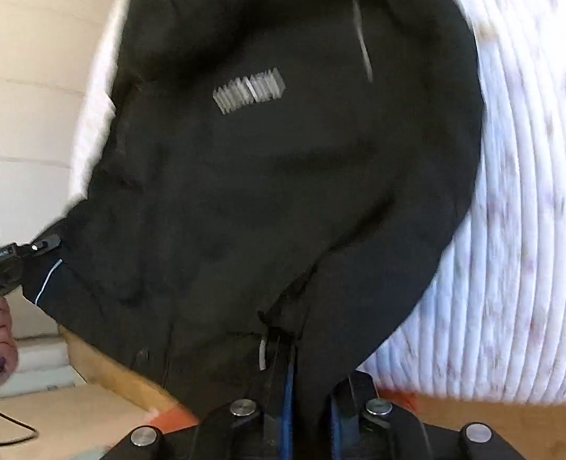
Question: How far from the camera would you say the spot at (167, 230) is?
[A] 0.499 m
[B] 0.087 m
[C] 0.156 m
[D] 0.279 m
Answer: [D]

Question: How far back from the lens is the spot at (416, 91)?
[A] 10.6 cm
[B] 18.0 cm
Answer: [B]

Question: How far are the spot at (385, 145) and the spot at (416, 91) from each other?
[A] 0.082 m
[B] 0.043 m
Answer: [B]

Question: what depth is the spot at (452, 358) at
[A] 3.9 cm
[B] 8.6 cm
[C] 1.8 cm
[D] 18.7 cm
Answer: [D]

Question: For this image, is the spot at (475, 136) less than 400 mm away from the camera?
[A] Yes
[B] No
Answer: [A]

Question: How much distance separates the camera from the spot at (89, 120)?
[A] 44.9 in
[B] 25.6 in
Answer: [B]

